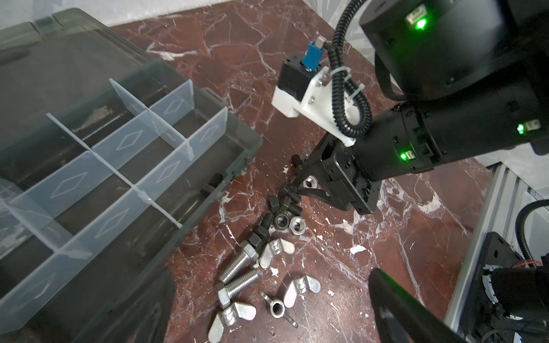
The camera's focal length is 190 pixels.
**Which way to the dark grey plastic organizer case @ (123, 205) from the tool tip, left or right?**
Left

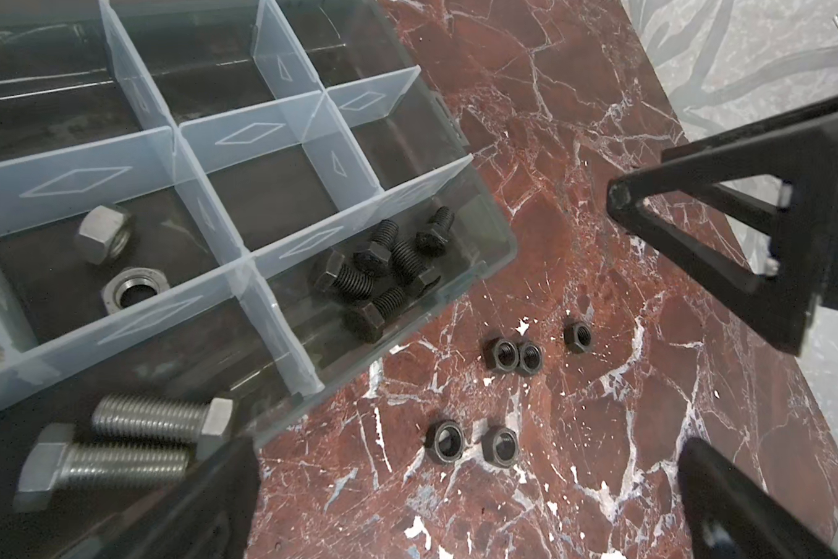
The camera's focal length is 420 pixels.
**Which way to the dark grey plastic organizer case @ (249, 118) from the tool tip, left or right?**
Left

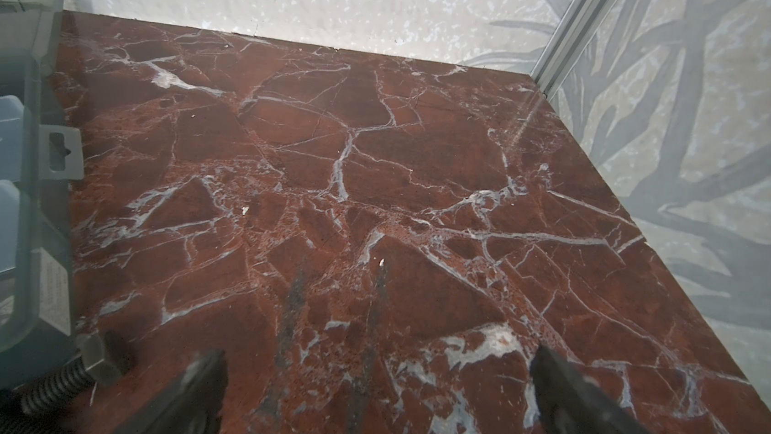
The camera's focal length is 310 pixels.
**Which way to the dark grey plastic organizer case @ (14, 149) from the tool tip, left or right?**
Left

